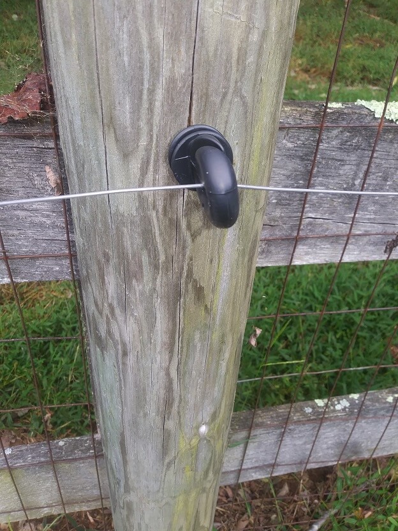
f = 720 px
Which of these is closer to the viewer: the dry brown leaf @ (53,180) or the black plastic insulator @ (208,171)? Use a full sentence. Of the dry brown leaf @ (53,180) and the black plastic insulator @ (208,171), nearest the camera position is the black plastic insulator.
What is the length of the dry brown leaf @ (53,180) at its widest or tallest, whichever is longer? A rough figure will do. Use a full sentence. The length of the dry brown leaf @ (53,180) is about 22 mm.
